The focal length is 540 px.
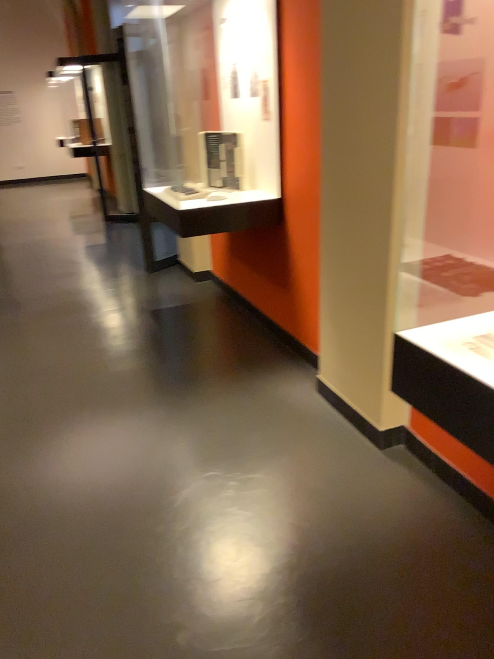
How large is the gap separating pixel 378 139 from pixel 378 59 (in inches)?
9.9

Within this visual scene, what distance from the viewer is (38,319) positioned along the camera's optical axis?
13.1 ft

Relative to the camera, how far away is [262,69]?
113 inches

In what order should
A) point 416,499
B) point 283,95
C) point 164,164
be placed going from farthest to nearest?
1. point 164,164
2. point 283,95
3. point 416,499

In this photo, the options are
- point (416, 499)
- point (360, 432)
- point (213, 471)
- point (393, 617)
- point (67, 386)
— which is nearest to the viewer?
point (393, 617)

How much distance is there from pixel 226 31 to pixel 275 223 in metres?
1.15

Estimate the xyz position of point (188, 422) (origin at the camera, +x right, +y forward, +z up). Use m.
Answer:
(-0.28, 2.59, -0.47)

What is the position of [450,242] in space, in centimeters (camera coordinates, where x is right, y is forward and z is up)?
(67, 180, 26)

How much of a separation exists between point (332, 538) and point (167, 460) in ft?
2.59

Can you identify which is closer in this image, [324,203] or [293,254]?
[324,203]

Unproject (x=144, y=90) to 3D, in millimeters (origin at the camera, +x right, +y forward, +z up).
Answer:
(-854, 4566, 1947)

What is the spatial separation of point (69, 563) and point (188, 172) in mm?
2586

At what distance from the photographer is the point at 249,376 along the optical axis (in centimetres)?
298

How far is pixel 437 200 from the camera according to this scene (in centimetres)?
179

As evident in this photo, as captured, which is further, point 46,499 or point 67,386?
point 67,386

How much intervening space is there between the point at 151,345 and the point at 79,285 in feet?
5.02

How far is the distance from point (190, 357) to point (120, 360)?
42 cm

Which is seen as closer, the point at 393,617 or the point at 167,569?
the point at 393,617

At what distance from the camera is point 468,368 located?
3.38ft

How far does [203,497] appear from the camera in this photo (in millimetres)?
2084

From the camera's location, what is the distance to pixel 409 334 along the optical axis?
3.90ft

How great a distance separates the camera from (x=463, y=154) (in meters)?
1.65

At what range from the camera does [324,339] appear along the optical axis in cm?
245
